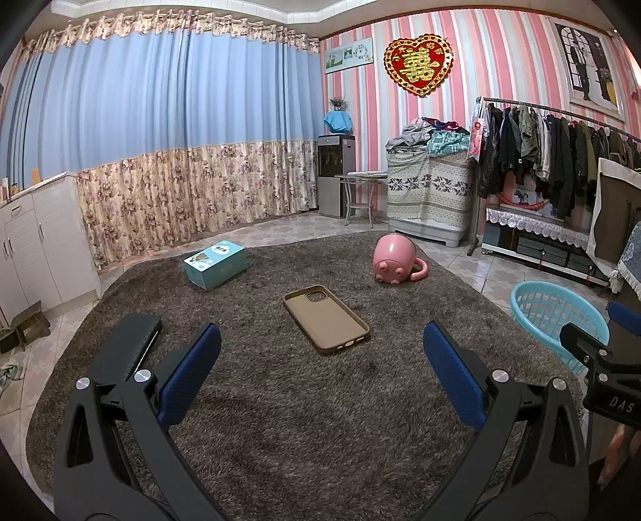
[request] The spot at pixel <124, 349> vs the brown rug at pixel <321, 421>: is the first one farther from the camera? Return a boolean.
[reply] True
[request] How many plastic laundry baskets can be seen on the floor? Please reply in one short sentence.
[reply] There is one plastic laundry basket.
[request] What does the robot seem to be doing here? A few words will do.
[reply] Picking up items from a rug
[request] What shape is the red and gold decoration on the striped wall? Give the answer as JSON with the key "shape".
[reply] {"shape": "heart"}
